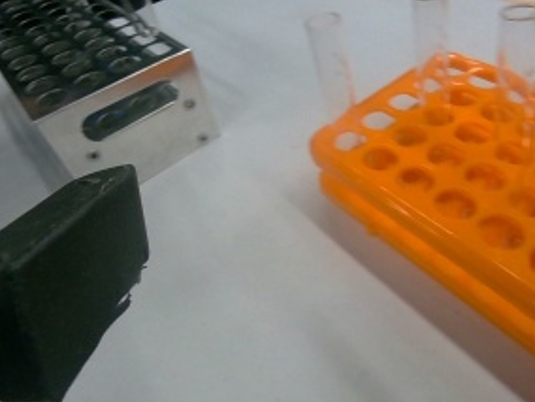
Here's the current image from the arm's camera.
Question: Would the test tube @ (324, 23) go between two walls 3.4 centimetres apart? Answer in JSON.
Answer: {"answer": true}

